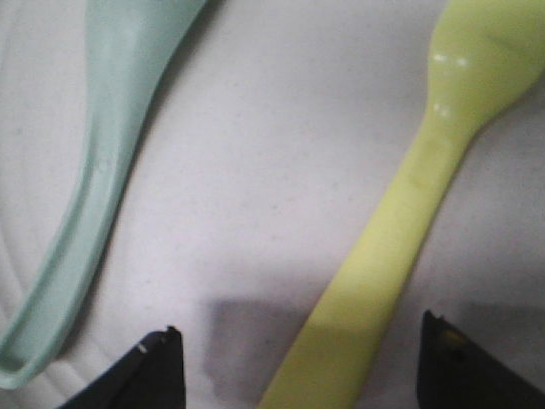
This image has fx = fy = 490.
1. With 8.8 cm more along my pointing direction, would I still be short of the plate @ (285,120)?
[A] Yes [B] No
B
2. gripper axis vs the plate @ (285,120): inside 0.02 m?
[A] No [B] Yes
A
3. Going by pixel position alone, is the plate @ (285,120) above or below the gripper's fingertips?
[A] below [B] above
B
